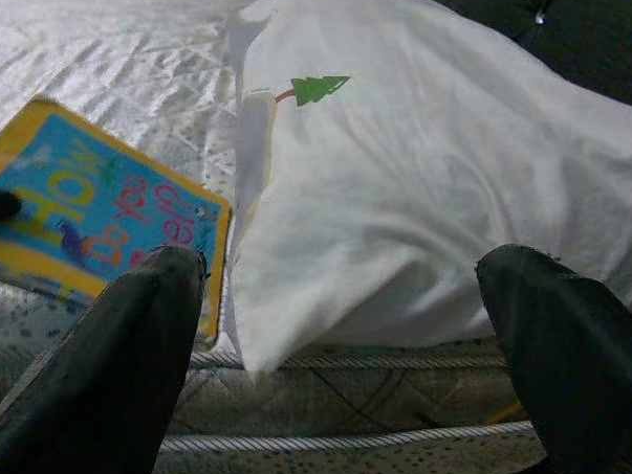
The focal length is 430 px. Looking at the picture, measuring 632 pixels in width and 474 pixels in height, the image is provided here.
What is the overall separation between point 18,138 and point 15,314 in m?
0.128

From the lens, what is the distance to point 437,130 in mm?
281

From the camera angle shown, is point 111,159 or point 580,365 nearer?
point 580,365

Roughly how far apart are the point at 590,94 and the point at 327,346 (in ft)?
0.854

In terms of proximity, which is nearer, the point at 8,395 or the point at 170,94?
the point at 8,395

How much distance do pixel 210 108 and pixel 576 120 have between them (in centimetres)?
43.5

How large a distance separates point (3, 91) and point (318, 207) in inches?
19.72

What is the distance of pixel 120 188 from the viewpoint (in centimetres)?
34.7

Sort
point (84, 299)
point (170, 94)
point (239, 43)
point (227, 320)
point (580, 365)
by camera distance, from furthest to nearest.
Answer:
1. point (170, 94)
2. point (239, 43)
3. point (227, 320)
4. point (84, 299)
5. point (580, 365)

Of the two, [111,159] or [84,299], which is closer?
[84,299]

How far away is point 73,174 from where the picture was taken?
1.058 ft

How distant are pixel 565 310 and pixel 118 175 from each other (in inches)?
13.95

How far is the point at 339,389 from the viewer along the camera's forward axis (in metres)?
0.303

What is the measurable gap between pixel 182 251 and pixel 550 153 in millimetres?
265

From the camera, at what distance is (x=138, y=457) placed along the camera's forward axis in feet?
0.223

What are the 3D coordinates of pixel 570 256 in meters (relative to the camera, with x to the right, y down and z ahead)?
(0.161, 0.013, 0.272)

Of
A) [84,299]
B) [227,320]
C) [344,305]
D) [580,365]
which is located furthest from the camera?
[227,320]

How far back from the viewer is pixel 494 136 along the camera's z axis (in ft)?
0.923

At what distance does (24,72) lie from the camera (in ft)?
1.870

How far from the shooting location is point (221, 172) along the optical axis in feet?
1.551

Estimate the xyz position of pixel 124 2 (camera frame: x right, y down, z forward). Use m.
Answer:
(-0.383, -0.469, 0.841)

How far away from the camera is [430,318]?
0.890 feet

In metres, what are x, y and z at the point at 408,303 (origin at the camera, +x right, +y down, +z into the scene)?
(0.056, 0.041, 0.262)
